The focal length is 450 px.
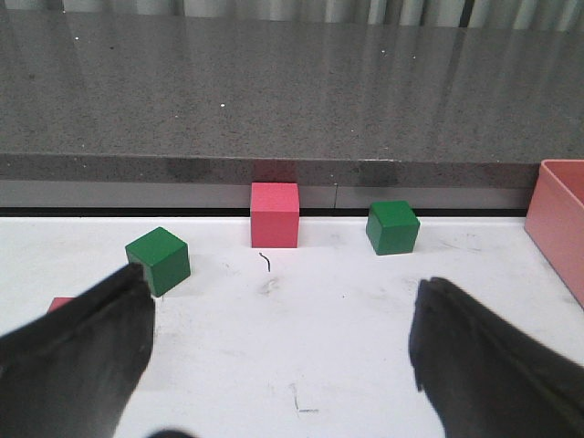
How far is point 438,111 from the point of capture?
705mm

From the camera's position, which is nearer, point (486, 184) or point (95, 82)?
point (486, 184)

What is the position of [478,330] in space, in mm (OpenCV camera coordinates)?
(35, 25, 85)

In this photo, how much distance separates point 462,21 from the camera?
1.12 m

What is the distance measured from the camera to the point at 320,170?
0.58 metres

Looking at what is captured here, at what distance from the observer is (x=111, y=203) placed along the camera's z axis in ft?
2.01

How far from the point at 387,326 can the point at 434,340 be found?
15.89 inches

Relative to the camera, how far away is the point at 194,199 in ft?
2.01

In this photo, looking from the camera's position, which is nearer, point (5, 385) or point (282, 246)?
point (5, 385)

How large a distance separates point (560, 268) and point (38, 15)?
1130 millimetres

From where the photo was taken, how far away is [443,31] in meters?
1.07

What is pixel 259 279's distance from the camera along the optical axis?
1.738 ft

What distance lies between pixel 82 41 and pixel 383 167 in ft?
2.20

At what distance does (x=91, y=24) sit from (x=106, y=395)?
1070 millimetres

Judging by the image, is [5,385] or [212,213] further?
[212,213]

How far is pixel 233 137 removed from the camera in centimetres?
61.0

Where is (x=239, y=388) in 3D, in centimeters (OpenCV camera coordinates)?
(-5.0, 17.7, 41.9)

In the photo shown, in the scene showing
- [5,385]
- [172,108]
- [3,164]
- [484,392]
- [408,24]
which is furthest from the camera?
[408,24]

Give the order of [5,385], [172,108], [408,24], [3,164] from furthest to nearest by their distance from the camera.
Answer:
[408,24], [172,108], [3,164], [5,385]

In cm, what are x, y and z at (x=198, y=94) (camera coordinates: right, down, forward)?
(-15.1, -16.7, 71.7)

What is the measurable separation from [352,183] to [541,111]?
361mm

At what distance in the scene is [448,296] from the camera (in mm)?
96

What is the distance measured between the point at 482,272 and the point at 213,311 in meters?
0.33
